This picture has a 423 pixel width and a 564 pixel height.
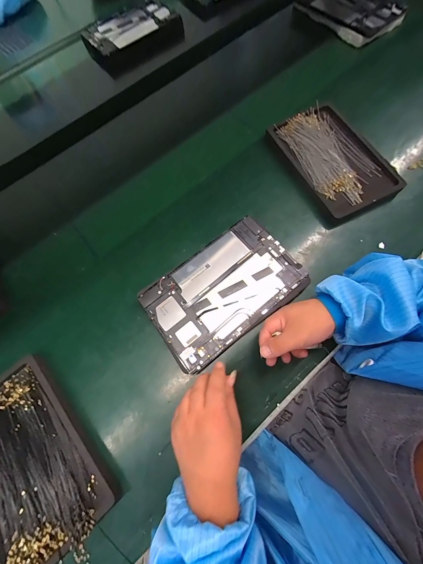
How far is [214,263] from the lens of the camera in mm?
382

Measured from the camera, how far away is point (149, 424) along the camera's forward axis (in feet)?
1.104

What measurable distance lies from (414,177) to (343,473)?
51.1 cm

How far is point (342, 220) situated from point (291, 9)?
711 mm

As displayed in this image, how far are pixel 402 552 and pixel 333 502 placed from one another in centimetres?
4.6

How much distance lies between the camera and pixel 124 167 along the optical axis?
0.721m

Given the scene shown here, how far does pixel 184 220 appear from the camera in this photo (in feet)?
1.506

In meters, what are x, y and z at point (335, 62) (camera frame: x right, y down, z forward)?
(0.383, -0.677, 0.704)

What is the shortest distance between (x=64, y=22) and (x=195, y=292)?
1.201m

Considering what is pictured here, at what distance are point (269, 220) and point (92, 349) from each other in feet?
1.270

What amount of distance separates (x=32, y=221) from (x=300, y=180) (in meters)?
0.849

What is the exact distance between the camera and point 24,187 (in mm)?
726

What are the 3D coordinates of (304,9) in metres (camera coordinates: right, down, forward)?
(0.258, -0.753, 0.631)

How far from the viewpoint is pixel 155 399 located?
1.148 ft

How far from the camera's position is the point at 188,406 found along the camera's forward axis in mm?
260

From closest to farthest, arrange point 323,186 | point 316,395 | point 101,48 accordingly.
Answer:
point 316,395
point 323,186
point 101,48

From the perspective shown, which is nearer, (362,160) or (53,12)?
(362,160)

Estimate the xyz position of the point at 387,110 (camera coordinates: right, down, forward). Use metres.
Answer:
(0.504, -0.494, 0.655)

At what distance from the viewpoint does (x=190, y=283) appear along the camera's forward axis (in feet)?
1.230

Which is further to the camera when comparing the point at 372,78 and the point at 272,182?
the point at 372,78

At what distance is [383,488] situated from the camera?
0.173 meters

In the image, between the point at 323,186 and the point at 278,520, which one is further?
the point at 323,186

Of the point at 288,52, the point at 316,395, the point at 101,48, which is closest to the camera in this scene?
the point at 316,395
